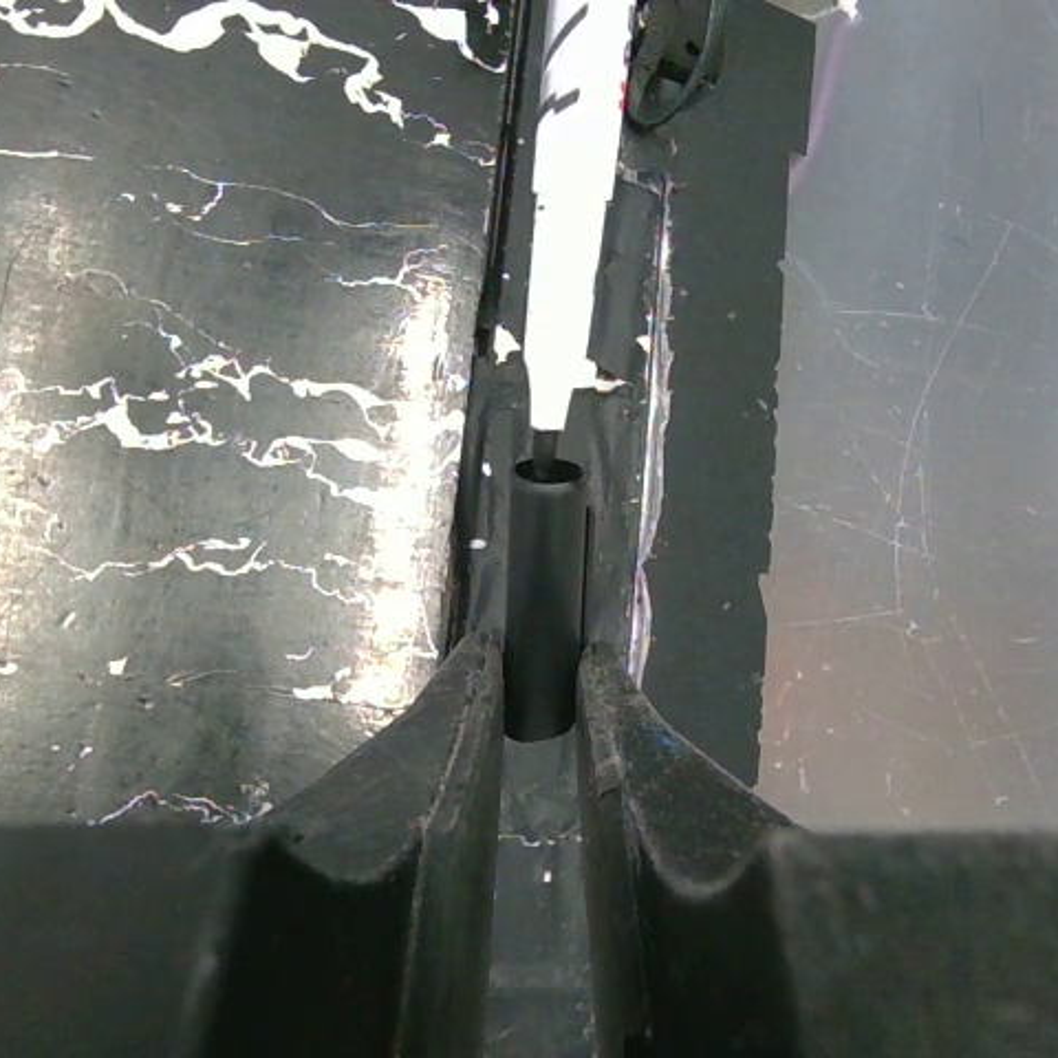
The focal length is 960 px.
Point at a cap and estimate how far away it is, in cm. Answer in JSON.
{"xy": [545, 563], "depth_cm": 13.3}
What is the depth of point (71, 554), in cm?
28.1
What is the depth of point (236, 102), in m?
0.315
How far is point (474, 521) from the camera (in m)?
0.328
